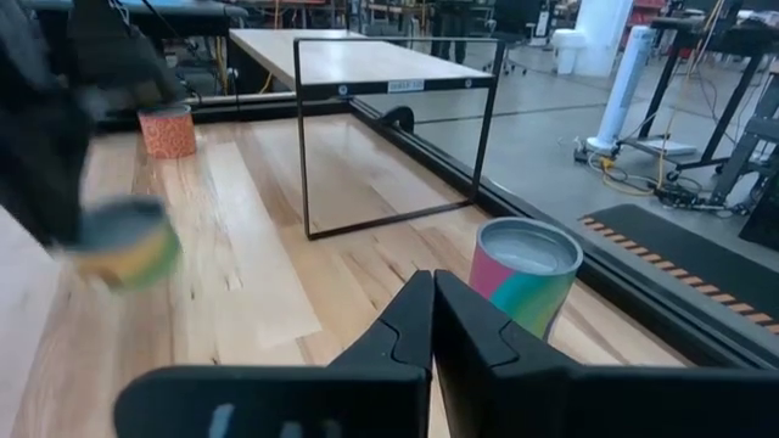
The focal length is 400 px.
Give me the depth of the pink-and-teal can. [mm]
The estimated depth of the pink-and-teal can from the camera is 222 mm.
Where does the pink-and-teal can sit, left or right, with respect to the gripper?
With respect to the fingers, the pink-and-teal can is located on the right.
